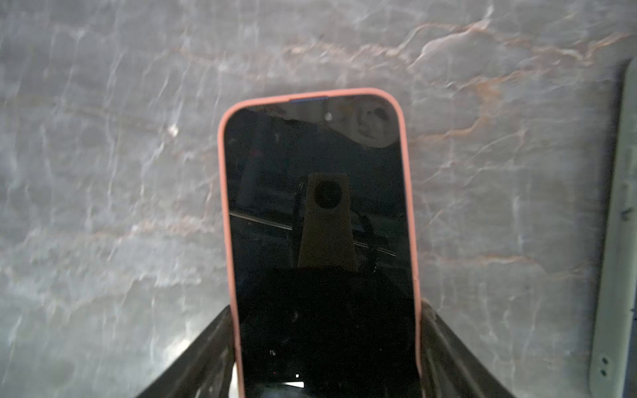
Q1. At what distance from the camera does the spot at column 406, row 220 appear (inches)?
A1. In camera coordinates, the spot at column 406, row 220 has a depth of 3.6 in.

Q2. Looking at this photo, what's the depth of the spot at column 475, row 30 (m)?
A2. Relative to the camera, the spot at column 475, row 30 sits at a depth of 0.100 m.

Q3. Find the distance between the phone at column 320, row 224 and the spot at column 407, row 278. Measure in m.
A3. The distance separating the phone at column 320, row 224 and the spot at column 407, row 278 is roughly 0.040 m.

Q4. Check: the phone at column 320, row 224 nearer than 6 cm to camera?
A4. No

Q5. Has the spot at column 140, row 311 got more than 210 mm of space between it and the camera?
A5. No

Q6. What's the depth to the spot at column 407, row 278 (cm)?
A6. The spot at column 407, row 278 appears at a camera distance of 9.0 cm.

